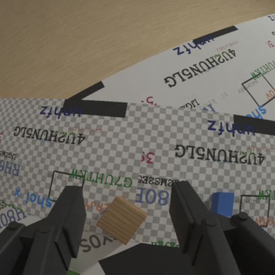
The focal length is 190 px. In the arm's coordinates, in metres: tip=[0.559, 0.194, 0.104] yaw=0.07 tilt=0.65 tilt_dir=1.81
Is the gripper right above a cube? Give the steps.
Cube: at (122, 219)
Where the gripper would land if it went straight down: (141, 200)
Error right in the image ≈ -0.021 m
Error up in the image ≈ -0.023 m
Image right, in the arm's axes = (cos(yaw), sin(yaw)) = (cos(0.07), sin(0.07)) = (0.998, 0.070)
Image up, in the arm's axes = (-sin(yaw), cos(yaw)) = (-0.070, 0.998)
Move = error right × image right + error up × image up = -0.021 × (0.998, 0.070) + (-0.023) × (-0.070, 0.998) = (-0.019, -0.024) m
New position = tip + move = (0.559, 0.194) + (-0.019, -0.024) = (0.540, 0.170) m
Length of the move = √((-0.019)² + (-0.024)²) = 0.031 m
Lined up (within 0.02 m)? 0.031 ≥ 0.02, so no
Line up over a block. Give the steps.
Block: at (223, 203)
Where the gripper would land if it went straight down: (141, 200)
Error right in the image ≈ 0.105 m
Error up in the image ≈ -0.015 m
Image right, in the arm's axes = (cos(yaw), sin(yaw)) = (cos(0.07), sin(0.07)) = (0.998, 0.070)
Image up, in the arm's axes = (-sin(yaw), cos(yaw)) = (-0.070, 0.998)
Move = error right × image right + error up × image up = 0.105 × (0.998, 0.070) + (-0.015) × (-0.070, 0.998) = (0.106, -0.008) m
New position = tip + move = (0.559, 0.194) + (0.106, -0.008) = (0.665, 0.186) m
Length of the move = √(0.106² + (-0.008)²) = 0.106 m
Lined up before moving (within 0.02 m)? 0.106 ≥ 0.02, so no
